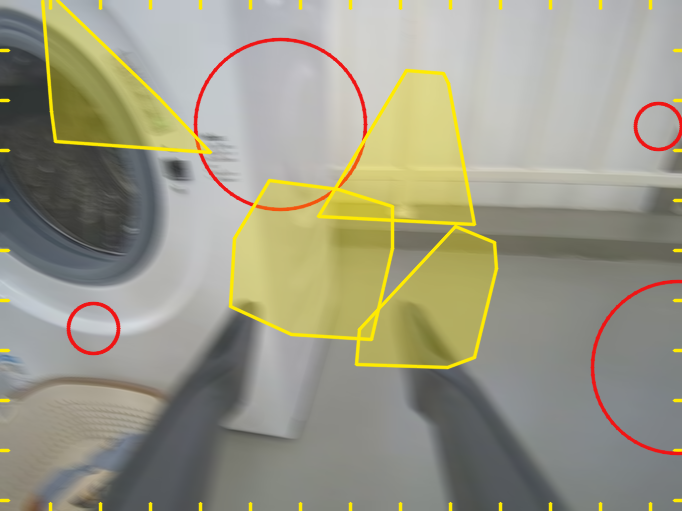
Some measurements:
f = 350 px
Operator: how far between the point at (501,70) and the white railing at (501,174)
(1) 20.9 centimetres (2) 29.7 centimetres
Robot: 2
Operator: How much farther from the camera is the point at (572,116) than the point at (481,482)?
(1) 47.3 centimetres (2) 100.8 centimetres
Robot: 2
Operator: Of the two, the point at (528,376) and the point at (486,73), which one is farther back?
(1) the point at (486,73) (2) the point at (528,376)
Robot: 1
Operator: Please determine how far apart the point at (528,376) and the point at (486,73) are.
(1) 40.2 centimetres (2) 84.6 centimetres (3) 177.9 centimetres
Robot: 2
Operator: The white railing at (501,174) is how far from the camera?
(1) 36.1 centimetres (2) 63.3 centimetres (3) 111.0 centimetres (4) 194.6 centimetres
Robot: 3
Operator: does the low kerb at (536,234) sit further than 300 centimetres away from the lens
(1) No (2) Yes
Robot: 1
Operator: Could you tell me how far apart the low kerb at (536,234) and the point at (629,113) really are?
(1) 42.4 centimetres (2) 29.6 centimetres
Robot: 1
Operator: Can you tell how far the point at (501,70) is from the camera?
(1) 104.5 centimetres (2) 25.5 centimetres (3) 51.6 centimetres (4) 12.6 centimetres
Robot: 1
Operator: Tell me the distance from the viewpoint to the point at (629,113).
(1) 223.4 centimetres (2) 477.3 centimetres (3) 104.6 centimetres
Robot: 3
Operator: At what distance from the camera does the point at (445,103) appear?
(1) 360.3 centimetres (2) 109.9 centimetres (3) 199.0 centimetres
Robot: 2
